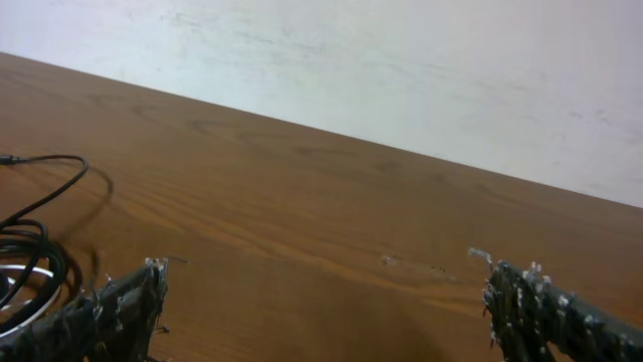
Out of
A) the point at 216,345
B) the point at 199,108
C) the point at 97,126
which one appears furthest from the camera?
the point at 199,108

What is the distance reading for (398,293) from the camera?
320mm

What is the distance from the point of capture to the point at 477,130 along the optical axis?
56.8cm

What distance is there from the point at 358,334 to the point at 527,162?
18.88 inches

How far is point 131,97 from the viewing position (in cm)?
62.1

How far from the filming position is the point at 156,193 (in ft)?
1.28

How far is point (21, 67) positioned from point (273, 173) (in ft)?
2.02

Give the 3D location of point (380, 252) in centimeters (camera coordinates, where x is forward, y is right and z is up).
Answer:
(36.5, 6.9, -8.2)

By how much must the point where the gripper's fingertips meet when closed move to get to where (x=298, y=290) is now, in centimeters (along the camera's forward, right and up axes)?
(20.9, -1.8, -6.9)

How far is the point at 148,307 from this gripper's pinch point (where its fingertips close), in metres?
0.05

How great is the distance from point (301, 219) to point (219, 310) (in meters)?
0.15

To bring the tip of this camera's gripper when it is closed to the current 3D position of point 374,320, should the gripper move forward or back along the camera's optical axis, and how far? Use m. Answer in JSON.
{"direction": "forward", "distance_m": 0.194}

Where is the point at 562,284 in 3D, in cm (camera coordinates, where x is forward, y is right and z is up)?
(36.9, 27.9, -12.0)

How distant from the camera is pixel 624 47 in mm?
467

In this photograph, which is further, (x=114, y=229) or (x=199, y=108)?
(x=199, y=108)

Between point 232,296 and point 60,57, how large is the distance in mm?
725

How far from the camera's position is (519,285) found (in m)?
0.08

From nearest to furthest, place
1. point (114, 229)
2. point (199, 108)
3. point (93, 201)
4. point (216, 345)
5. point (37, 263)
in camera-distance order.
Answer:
point (216, 345), point (37, 263), point (114, 229), point (93, 201), point (199, 108)

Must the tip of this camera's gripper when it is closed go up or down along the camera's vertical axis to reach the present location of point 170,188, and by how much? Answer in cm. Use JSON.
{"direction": "up", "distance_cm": 2.3}

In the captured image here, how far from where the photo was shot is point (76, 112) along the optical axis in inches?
20.96

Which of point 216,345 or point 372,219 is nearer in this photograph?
point 216,345

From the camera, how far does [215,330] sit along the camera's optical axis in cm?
25.8

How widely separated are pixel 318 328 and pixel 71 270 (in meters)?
0.22

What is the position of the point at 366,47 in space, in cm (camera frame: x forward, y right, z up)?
(54.7, 8.1, 22.1)

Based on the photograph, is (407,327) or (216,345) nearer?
(216,345)

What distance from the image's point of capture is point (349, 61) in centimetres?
56.4

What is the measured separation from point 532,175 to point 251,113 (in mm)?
538
